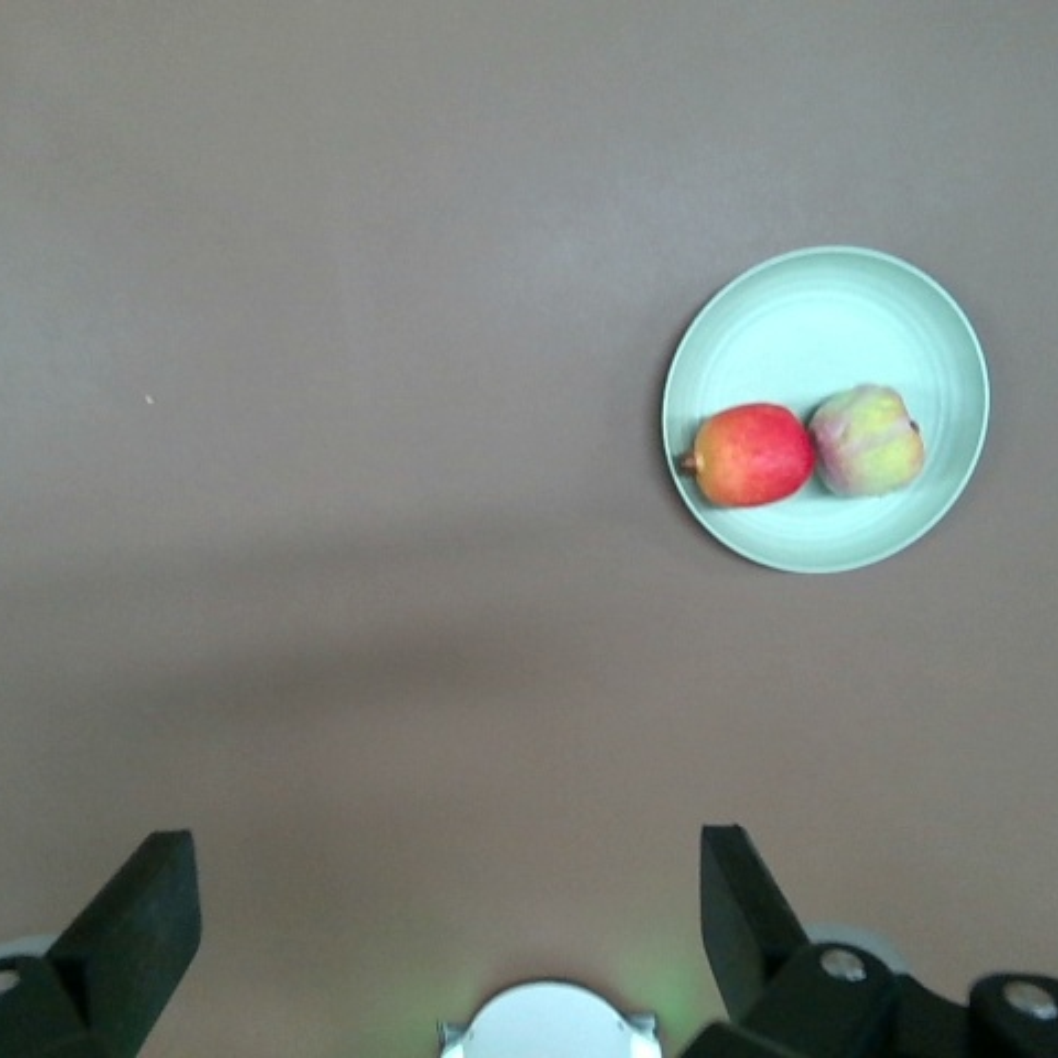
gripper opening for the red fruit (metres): 0.076
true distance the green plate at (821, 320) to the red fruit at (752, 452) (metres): 0.122
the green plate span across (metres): 0.223
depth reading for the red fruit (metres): 0.552
